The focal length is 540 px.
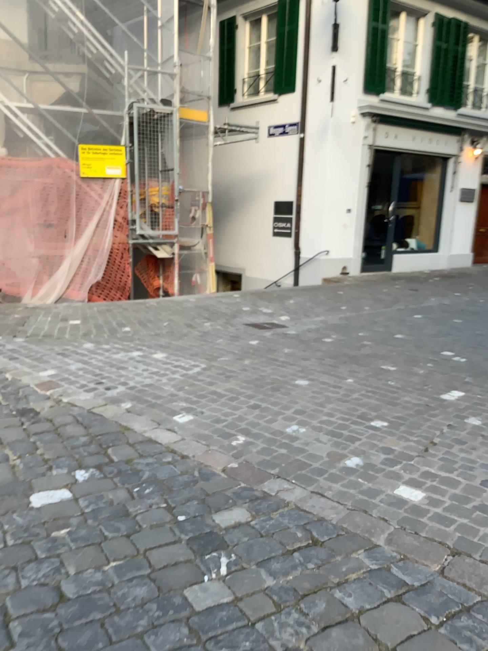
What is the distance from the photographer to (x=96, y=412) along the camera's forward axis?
11.0ft

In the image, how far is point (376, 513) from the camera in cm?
226

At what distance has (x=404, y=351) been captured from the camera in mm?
4934

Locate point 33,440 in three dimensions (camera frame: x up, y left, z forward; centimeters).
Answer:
(-65, 112, 290)

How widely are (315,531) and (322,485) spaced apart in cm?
37

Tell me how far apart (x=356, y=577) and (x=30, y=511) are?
1304mm

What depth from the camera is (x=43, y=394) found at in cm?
362

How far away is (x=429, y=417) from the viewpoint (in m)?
3.31

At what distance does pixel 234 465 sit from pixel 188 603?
1012 mm

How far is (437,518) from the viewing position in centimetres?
222

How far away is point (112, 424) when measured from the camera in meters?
3.16

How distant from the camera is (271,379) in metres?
4.07

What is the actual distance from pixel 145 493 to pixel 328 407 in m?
1.47

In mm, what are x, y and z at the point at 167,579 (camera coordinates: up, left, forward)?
(-869, 250, 1812)

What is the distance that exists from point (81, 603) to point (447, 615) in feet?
3.74

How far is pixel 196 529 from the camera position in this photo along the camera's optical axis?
7.05 feet

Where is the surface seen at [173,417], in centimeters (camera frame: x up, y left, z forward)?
(-60, 42, 330)

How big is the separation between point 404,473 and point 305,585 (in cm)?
97
